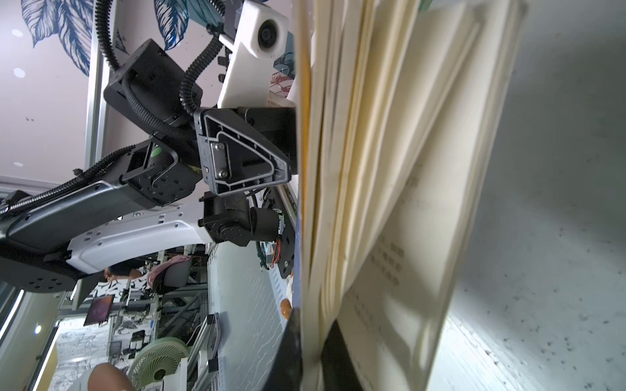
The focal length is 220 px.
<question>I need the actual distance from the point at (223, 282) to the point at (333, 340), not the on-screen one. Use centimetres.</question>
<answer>74.0 cm</answer>
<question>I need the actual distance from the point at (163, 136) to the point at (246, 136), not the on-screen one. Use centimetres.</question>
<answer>13.6 cm</answer>
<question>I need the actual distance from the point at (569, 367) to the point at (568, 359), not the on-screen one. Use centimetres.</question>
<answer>0.4 cm</answer>
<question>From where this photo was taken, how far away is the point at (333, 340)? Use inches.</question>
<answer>2.9 in</answer>
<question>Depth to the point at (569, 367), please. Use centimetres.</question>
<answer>13.8 cm</answer>
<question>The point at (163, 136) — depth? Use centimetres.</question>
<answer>23.5 cm</answer>
